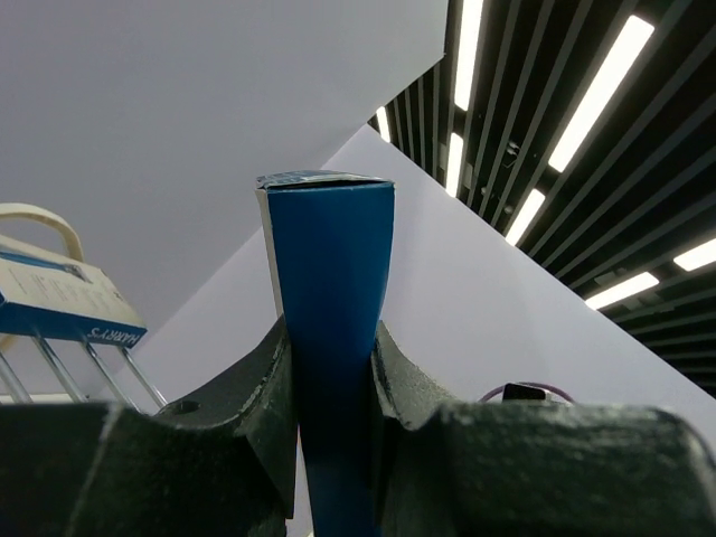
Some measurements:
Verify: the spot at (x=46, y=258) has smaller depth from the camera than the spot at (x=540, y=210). Yes.
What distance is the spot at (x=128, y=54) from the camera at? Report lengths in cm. Approximately 56.1 cm.
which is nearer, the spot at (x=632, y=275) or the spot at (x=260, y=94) The spot at (x=260, y=94).
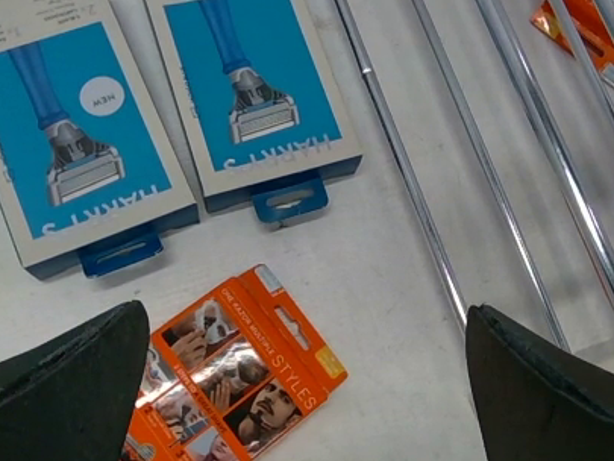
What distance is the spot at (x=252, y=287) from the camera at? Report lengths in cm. Approximately 39.2 cm.
